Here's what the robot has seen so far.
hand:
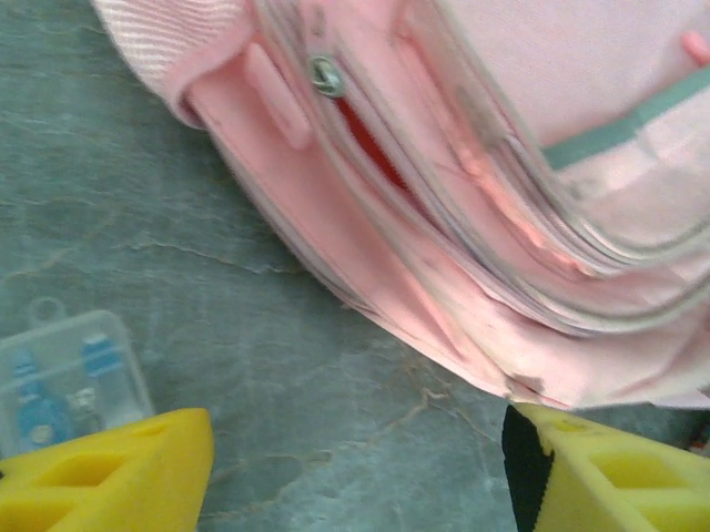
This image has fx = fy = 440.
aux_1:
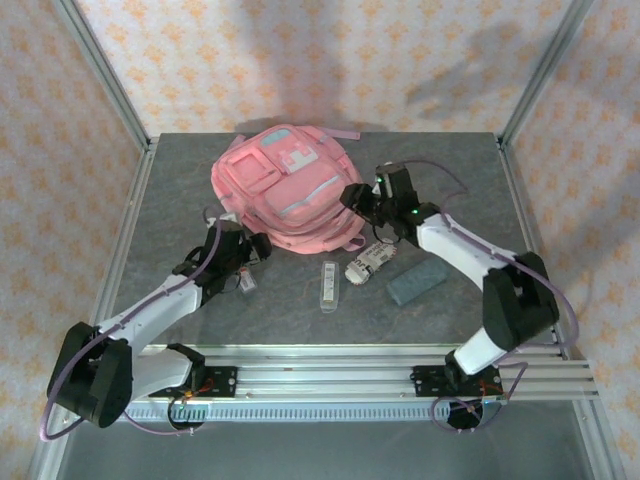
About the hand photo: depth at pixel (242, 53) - 15.3cm
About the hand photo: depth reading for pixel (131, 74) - 18.9cm
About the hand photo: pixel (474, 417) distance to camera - 21.6cm
